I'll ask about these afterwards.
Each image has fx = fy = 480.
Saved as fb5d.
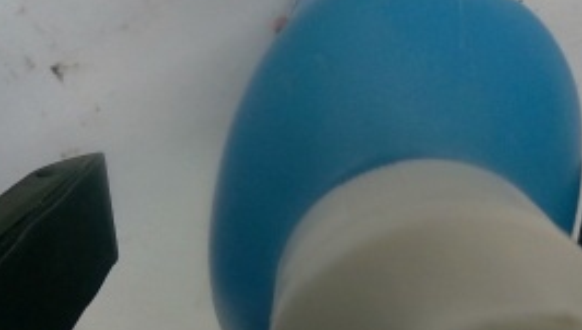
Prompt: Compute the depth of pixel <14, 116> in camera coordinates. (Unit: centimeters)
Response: ~23.2cm.

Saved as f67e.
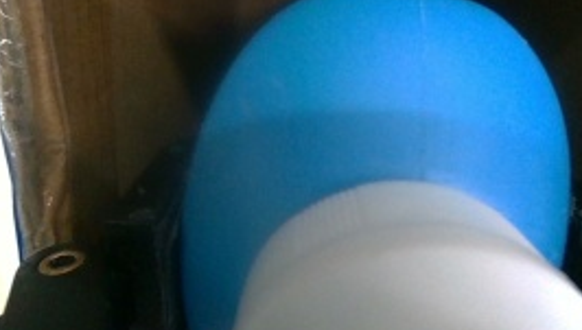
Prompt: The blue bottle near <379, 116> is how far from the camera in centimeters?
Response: ~7.3cm.

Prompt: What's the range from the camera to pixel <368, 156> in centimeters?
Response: ~7.3cm.

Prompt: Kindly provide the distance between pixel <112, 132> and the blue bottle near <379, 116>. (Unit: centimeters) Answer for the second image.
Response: ~4.6cm.

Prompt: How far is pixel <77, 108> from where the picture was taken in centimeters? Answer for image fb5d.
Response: ~23.0cm.

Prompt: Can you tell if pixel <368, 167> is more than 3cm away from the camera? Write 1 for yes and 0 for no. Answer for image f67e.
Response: 1

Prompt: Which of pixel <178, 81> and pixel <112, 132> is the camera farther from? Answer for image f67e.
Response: Pixel <178, 81>.

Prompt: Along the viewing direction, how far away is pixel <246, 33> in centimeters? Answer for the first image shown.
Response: ~21.5cm.

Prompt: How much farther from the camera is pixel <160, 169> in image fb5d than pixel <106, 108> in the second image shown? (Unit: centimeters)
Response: 15.8cm.

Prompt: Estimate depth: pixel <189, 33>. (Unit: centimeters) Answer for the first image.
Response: ~21.5cm.

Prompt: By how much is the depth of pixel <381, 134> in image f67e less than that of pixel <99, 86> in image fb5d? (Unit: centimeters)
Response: 15.2cm.

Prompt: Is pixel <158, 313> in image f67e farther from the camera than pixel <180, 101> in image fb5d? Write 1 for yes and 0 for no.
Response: 0

